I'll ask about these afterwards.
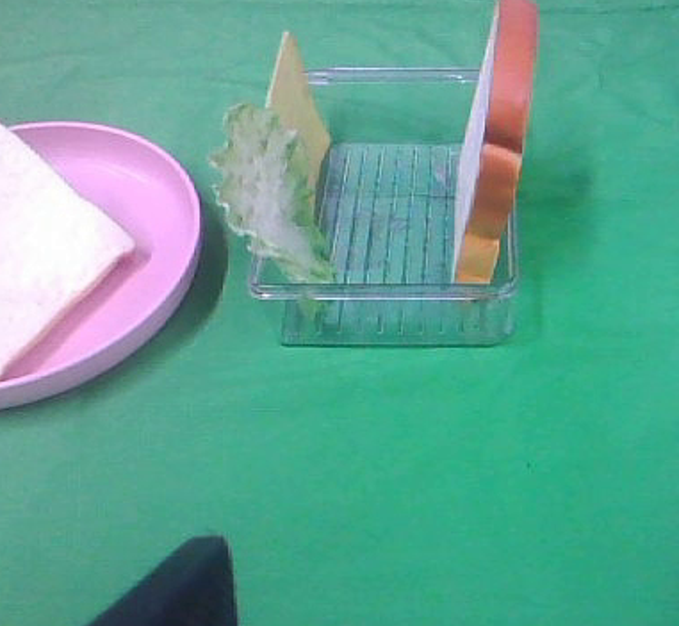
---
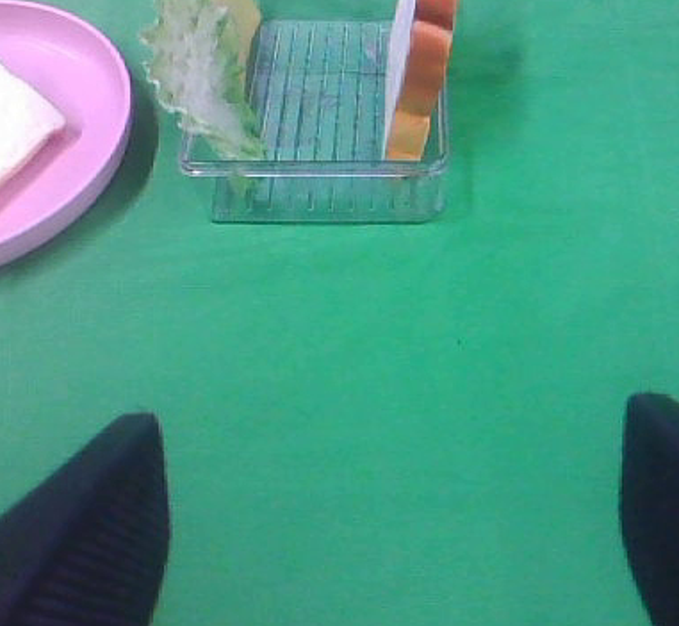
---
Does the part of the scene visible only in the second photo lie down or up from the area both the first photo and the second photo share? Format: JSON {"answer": "down"}
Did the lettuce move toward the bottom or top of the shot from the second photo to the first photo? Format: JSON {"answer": "bottom"}
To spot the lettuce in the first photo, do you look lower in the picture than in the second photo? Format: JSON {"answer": "yes"}
